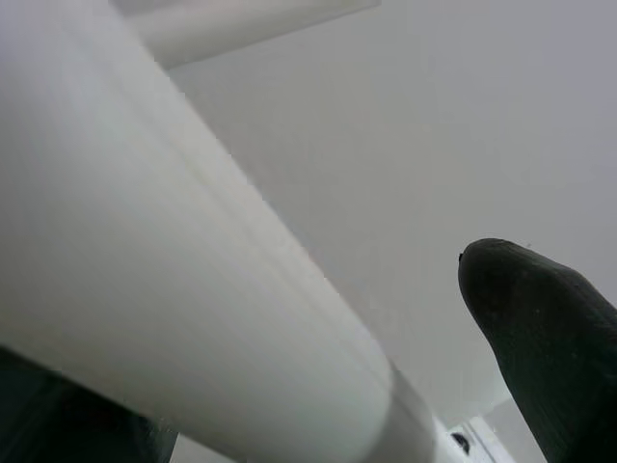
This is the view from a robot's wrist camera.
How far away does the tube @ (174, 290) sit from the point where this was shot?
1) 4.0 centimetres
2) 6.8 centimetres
2) 6.8 centimetres
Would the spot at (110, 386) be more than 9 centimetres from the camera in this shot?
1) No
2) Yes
1) No
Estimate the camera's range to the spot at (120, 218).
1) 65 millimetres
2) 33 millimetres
1) 65 millimetres
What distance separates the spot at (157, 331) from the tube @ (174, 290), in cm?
0.7 centimetres
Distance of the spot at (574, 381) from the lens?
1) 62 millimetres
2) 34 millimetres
1) 62 millimetres
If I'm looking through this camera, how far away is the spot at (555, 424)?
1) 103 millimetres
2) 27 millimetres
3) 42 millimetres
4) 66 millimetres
4) 66 millimetres
